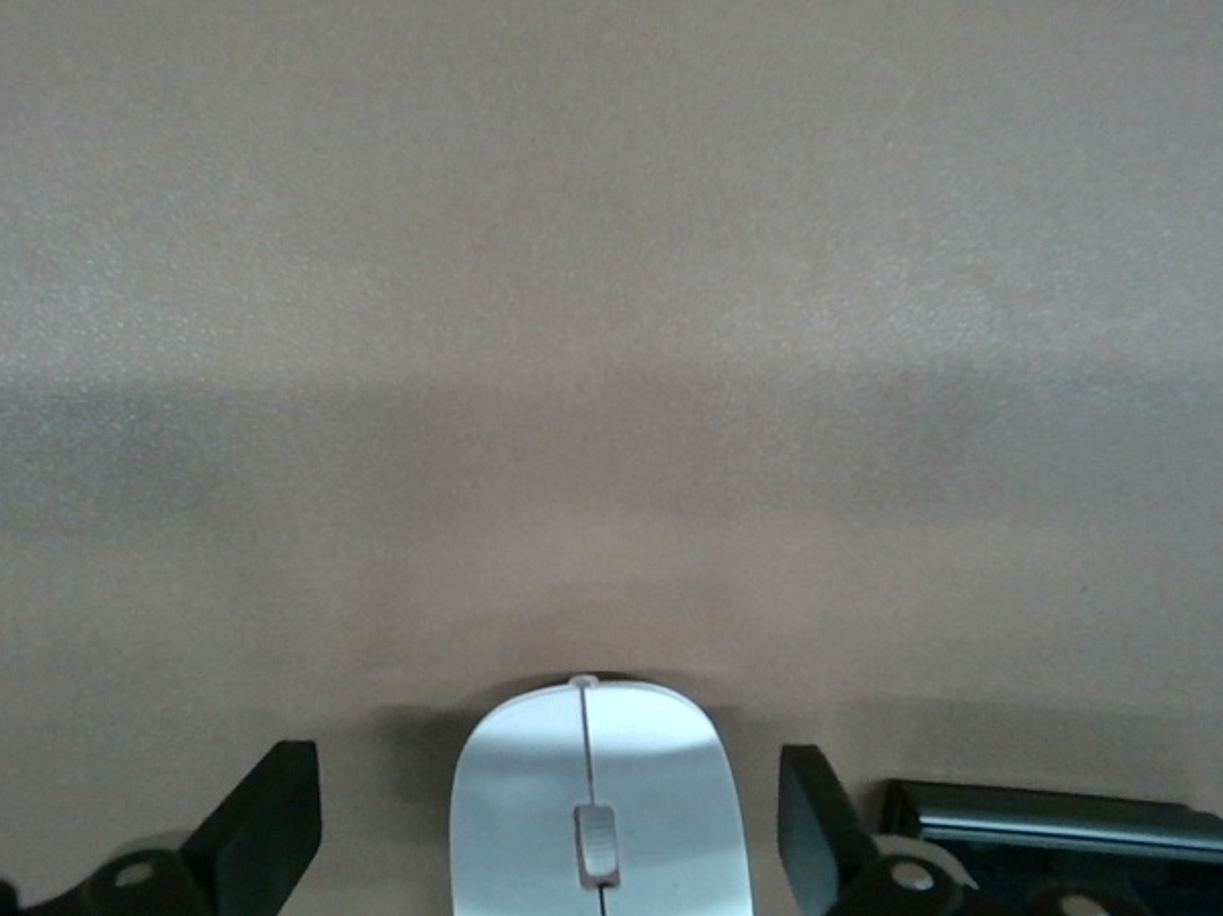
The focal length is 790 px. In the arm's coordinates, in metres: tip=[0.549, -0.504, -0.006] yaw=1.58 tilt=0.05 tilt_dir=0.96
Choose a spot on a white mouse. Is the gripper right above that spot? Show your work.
White mouse: pixel (593, 840)
Spot straight below the gripper: (549, 790)
Offset right in the image ≈ 0.009 m
Offset up in the image ≈ 0.000 m
Image right, in the arm's axes = (cos(yaw), sin(yaw)) = (cos(1.58), sin(1.58)) = (-0.009, 1.000)
Image up, in the arm's axes = (-sin(yaw), cos(yaw)) = (-1.000, -0.009)
Move = offset right × image right + offset up × image up = 0.009 × (-0.009, 1.000) + 0.000 × (-1.000, -0.009) = (0.000, 0.009) m
Target = tip + move = (0.549, -0.504) + (0.000, 0.009) = (0.549, -0.495) m
Distance to move = √(0.000² + 0.009²) = 0.009 m
Lined up (within 0.02 m)? 0.009 < 0.02, so yes
